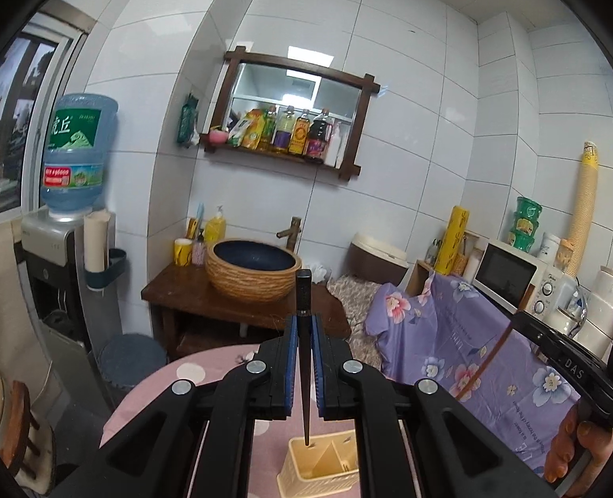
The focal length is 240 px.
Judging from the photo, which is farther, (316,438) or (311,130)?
(311,130)

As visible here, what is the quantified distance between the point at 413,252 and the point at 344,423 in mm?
1101

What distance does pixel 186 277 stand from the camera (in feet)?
3.041

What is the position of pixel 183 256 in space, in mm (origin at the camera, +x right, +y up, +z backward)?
(-560, -31, -1001)

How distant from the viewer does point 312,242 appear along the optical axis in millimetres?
1243

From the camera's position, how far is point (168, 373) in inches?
17.70

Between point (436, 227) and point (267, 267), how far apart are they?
0.997m

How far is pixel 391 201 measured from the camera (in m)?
1.222

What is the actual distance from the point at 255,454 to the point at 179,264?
89.3 centimetres

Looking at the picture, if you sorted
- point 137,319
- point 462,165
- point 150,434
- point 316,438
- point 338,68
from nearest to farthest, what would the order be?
1. point 150,434
2. point 316,438
3. point 137,319
4. point 338,68
5. point 462,165

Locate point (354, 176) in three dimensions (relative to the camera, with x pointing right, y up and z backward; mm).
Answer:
(242, 365, -1165)

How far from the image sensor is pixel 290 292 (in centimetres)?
102.4

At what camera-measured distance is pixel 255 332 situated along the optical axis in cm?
106.7

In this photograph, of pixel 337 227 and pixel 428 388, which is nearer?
pixel 428 388

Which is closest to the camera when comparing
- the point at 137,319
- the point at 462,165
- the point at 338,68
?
the point at 137,319

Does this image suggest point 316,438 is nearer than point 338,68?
Yes

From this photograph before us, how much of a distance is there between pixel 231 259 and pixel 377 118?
1.003 m

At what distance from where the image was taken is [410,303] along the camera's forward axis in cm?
89.8

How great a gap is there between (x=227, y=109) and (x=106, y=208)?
718mm

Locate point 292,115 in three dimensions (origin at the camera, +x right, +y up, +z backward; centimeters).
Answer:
(-6.1, 60.8, -98.0)

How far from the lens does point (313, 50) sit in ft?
3.072

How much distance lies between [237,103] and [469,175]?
4.497 ft

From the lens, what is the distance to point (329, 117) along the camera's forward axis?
1.044 meters
